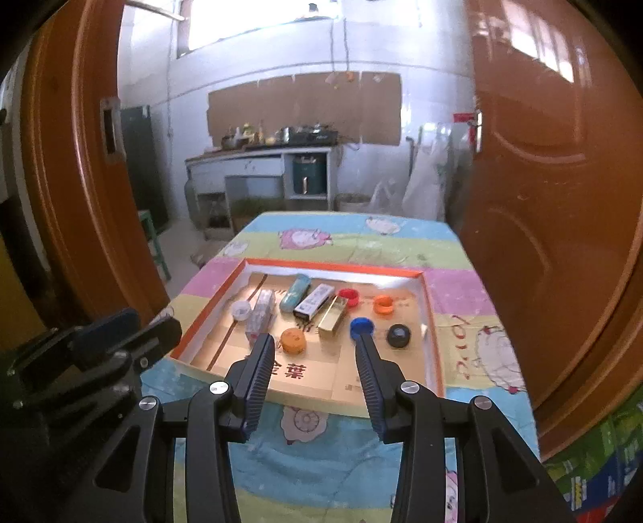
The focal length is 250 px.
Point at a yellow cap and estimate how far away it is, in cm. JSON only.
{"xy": [293, 342], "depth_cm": 28.6}
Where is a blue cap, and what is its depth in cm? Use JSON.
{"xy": [360, 326], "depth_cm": 29.7}
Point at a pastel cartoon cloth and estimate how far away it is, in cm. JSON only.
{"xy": [309, 465], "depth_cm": 17.5}
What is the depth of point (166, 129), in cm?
203.7
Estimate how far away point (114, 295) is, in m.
0.27
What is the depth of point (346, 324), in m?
0.32
